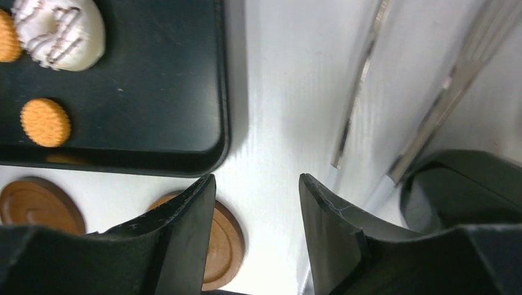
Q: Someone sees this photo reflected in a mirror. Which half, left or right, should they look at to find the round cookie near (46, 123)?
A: Right
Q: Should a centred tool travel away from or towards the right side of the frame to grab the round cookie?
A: Away from
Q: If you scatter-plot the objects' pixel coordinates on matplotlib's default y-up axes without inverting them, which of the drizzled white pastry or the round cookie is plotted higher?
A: The round cookie
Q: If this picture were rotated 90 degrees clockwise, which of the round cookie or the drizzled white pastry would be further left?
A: The round cookie
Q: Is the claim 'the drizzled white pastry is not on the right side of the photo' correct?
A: Yes
